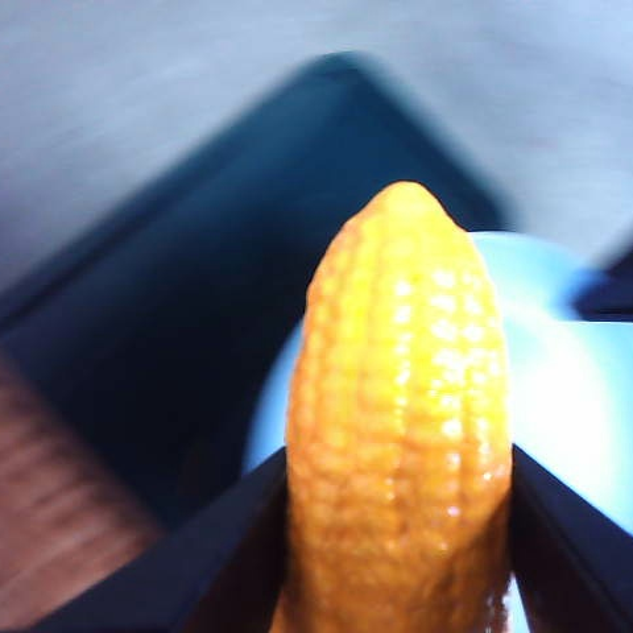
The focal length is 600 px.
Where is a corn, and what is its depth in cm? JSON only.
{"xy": [401, 435], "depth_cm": 8.6}
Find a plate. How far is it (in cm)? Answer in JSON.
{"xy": [599, 422], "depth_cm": 36.5}
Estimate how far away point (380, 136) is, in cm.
37.4
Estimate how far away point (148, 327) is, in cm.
29.0
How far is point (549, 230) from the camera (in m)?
0.404
